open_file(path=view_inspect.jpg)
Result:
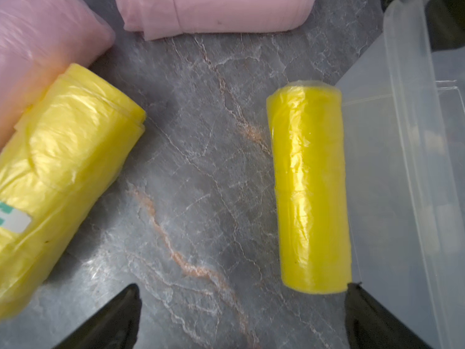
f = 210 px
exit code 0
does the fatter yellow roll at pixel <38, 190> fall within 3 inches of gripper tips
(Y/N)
N
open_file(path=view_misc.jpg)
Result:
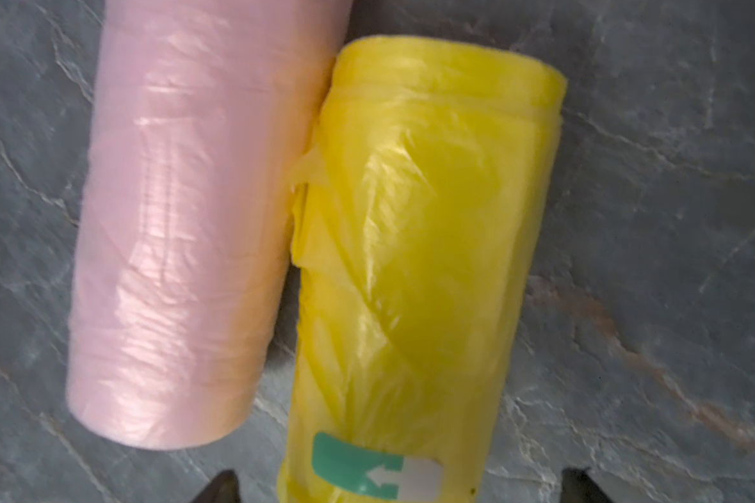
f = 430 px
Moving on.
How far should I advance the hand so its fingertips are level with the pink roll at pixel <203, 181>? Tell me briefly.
Something like 1.0 inches.
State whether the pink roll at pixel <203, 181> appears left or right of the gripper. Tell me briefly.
Easy: left.
